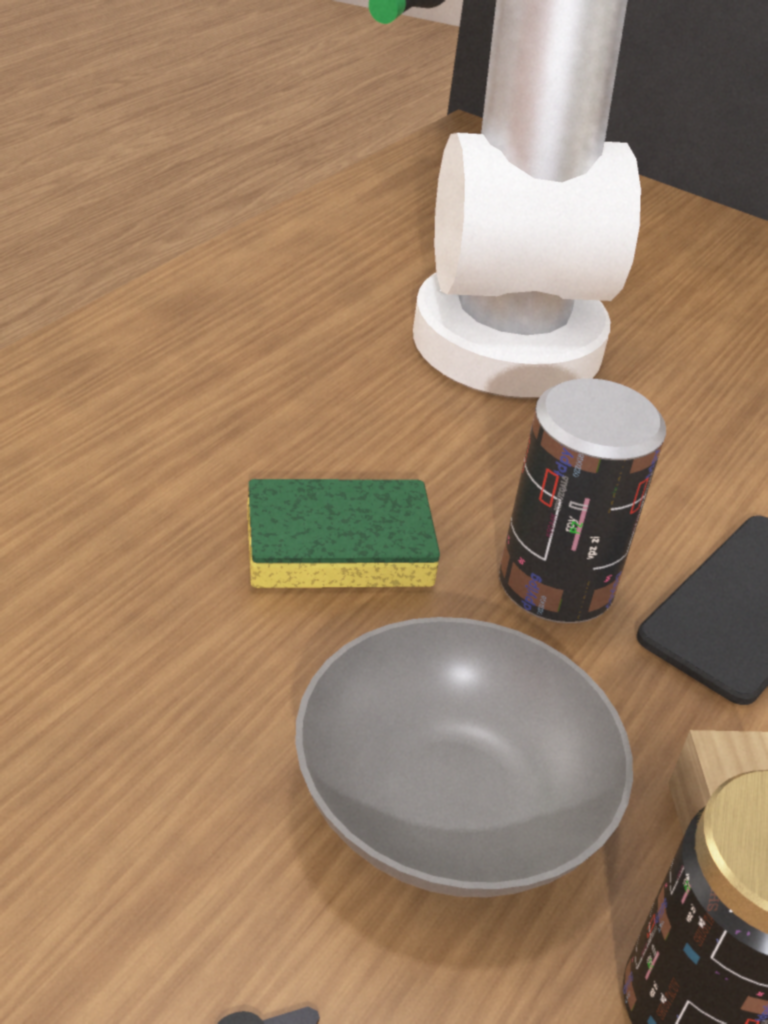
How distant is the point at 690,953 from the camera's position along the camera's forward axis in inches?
17.19

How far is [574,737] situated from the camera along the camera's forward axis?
0.58 m

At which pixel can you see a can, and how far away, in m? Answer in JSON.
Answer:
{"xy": [579, 498], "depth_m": 0.604}

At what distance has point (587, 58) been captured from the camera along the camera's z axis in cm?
72.8

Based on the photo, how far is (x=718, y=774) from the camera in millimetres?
545

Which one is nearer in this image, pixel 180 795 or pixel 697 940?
pixel 697 940

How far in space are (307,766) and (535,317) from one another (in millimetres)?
401

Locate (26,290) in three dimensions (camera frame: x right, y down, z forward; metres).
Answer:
(-0.674, -0.417, 2.286)

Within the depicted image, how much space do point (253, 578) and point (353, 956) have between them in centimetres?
22.0

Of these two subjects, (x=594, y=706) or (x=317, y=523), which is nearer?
(x=594, y=706)

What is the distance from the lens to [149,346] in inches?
32.60

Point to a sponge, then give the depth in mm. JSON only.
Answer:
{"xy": [340, 533], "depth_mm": 665}

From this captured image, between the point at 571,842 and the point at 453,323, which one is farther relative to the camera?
the point at 453,323

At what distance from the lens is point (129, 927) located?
1.649 ft

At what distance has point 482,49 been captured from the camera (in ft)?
3.78

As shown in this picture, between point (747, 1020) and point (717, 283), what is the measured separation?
2.198 feet

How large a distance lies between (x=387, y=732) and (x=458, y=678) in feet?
0.15

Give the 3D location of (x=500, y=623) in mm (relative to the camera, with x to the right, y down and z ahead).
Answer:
(63, 61, 660)

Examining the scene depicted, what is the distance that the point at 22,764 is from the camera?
558 mm
